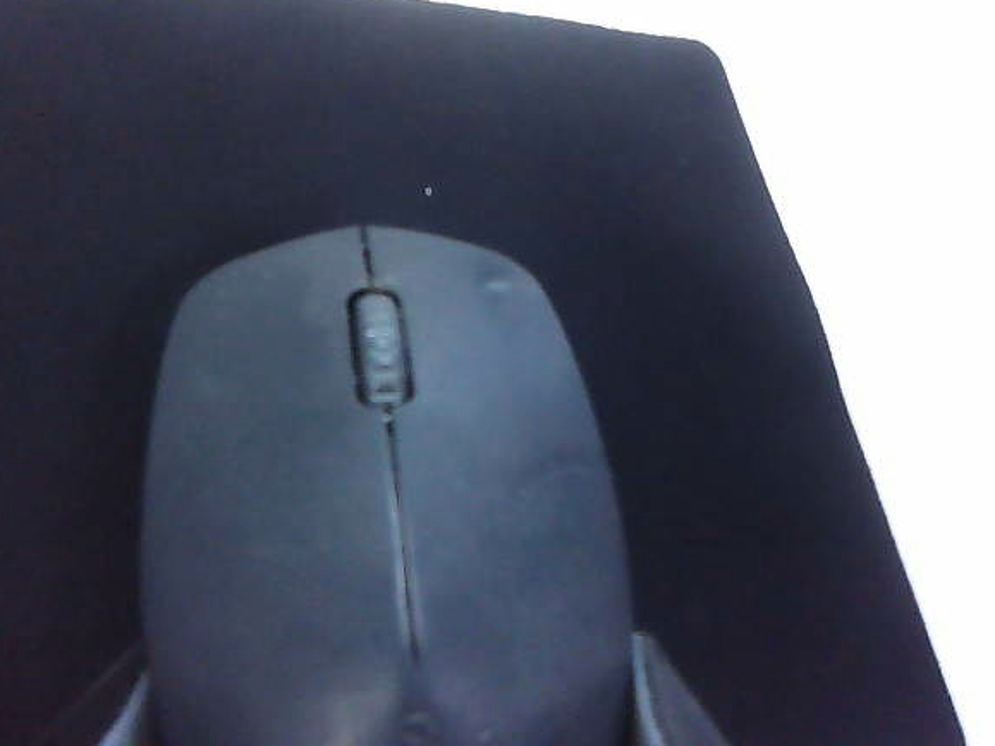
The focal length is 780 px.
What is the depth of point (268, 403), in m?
0.098
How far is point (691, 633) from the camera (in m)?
0.141
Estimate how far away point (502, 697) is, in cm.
8.6
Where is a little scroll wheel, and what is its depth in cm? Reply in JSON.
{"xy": [380, 346], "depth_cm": 10.3}
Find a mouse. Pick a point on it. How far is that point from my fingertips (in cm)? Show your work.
Where the fingertips would meet: pixel (395, 648), depth ≈ 9.5 cm
Mouse: pixel (380, 507), depth ≈ 9.1 cm
Ahead = object depth - fingertip depth = 9.1 - 9.5 = -0.4 cm
Right of the fingertips ≈ -0.1 cm
Down from the fingertips ≈ -1.8 cm
Distance = √(ahead² + right² + down²) = √((-0.4)² + (-0.1)² + (-1.8)²) = 1.8 cm
